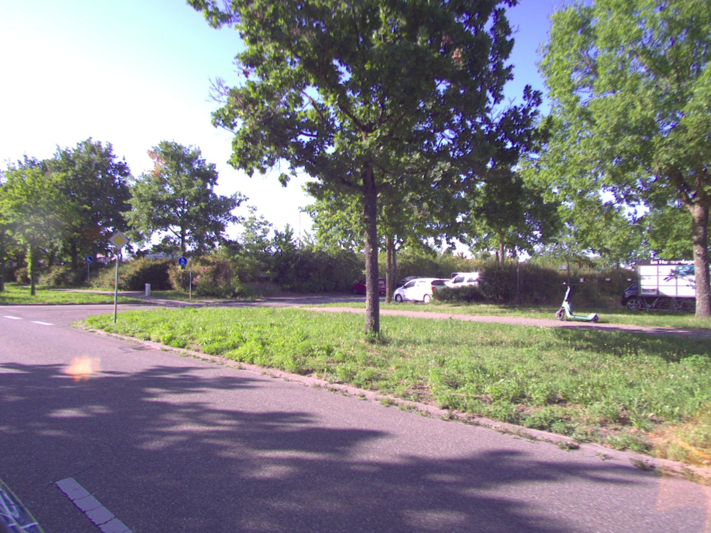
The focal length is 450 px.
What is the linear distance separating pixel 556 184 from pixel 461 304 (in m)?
8.36

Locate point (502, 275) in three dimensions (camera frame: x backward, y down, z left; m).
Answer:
(-20.91, 0.41, -6.86)

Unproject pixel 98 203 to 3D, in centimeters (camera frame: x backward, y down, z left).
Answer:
(-4362, -608, 2546)

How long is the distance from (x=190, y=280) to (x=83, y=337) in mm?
18234

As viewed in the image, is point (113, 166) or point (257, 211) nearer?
point (257, 211)

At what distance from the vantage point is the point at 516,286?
2146 cm

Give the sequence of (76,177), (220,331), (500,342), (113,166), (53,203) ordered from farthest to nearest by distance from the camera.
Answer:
(113,166)
(76,177)
(53,203)
(220,331)
(500,342)

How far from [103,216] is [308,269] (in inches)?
873

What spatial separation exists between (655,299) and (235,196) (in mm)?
27937

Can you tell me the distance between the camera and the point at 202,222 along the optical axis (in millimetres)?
28670

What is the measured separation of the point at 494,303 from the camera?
2149cm

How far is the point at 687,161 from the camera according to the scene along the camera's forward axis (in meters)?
13.0

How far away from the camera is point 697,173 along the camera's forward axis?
13.1 metres

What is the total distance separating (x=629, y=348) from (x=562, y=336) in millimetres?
1541

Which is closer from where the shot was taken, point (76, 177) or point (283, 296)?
point (283, 296)

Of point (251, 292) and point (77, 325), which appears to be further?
point (251, 292)

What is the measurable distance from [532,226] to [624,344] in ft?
77.8

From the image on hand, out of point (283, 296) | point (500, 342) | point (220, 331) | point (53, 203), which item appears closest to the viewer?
point (500, 342)

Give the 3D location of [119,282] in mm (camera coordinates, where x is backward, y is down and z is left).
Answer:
(-36740, 1269, 19663)

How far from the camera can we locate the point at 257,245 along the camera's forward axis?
122 ft

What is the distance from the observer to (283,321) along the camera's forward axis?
14246mm

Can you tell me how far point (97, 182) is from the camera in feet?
140

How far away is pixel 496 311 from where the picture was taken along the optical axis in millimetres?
18927
